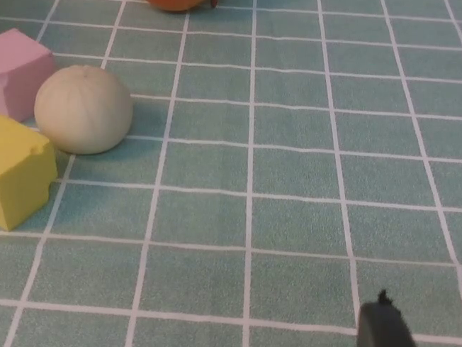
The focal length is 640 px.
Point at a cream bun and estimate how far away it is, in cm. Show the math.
Position in the image: (83, 109)
Edges: (34, 109), (133, 109)
Apparent size = 133 - 34 = 99 px
Real size: about 5.2 cm
Depth = focal length * real size / apparent size = 640 * 5.2 / 99 = 33.6 cm
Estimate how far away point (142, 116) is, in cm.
38.0
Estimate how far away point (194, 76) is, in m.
0.413
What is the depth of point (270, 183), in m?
0.341
